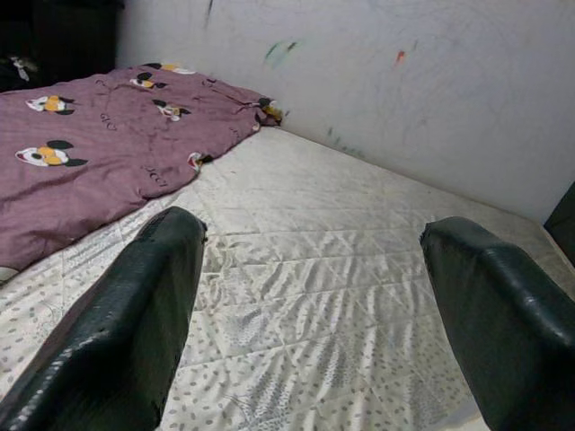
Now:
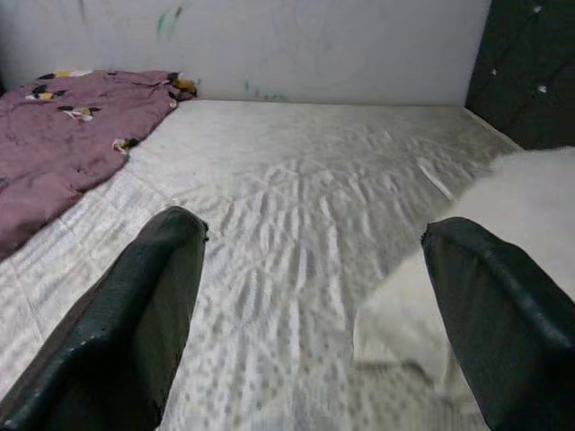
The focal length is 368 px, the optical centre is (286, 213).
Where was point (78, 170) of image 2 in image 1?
[151, 174]
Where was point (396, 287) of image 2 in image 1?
out of view
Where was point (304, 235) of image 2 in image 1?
[341, 330]
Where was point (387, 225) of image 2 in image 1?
[429, 349]
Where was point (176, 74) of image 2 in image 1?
[269, 100]
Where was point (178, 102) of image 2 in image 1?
[260, 127]
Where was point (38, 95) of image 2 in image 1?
[140, 81]
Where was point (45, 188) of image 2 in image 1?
[116, 184]
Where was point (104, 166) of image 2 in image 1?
[175, 177]
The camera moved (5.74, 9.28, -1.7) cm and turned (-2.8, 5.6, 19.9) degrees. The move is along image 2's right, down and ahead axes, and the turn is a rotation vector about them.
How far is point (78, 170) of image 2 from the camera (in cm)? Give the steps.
In image 1: (151, 174)
Lens distortion: small
Without the rotation = (151, 174) rotated by (2.8, -5.6, -19.9) degrees = (100, 211)
Shift in y = 211 − 170 = 41 px
Pixels from centre = 211 − 213 = -2 px
Depth = (focal length × move down − pixels from centre × move ahead) / shift = (368 × 9.28 − (-2) × (-1.7)) / 41 = (3415.04 − 3.4) / 41 = 3411.64 / 41 = 83.2 cm
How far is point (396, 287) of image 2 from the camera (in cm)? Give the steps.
In image 1: out of view, so can't triangulate
Depth by eye ≈ 42.7 cm
